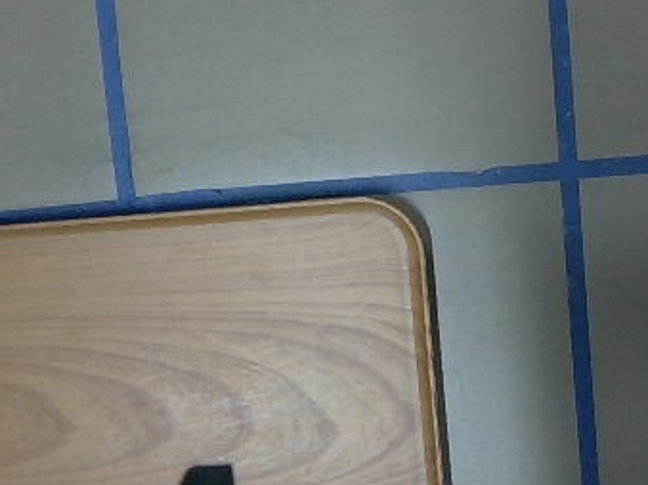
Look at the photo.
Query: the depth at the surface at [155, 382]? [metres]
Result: 0.52 m
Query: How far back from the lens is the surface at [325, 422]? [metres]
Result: 0.51 m
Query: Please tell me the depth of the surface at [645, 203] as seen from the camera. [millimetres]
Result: 462 mm
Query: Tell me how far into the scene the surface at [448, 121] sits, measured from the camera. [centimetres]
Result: 47 cm
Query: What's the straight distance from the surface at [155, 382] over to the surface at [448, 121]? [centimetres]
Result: 22 cm
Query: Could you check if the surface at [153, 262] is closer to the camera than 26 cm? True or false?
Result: False
